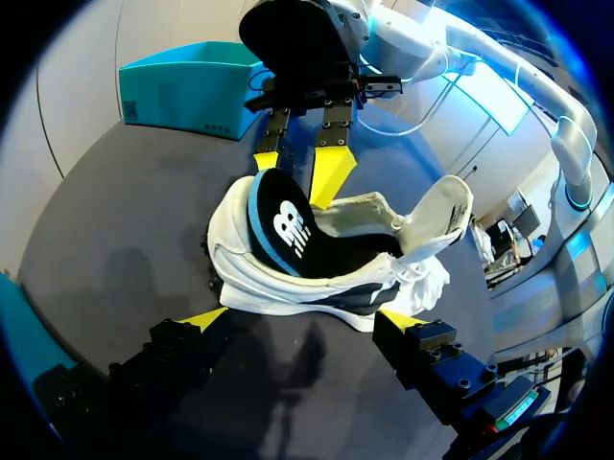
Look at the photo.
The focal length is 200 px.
- What's farther from the viewpoint: the dark insole located at x=283, y=225 or the spot at x=191, y=257?
- the spot at x=191, y=257
- the depth at the tongue located at x=443, y=212? No need to be exact.
- around 122mm
- Now determine: the spot at x=140, y=301 or the spot at x=348, y=76, which is farther from the camera?
- the spot at x=140, y=301
